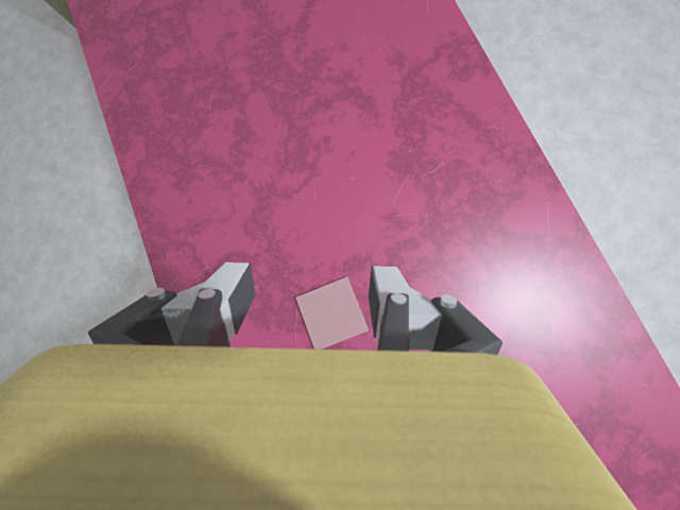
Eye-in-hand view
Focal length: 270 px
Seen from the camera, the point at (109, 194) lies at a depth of 130.9 cm.
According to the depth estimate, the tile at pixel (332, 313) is 32.7 cm from the camera.
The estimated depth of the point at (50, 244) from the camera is 130.8 cm.
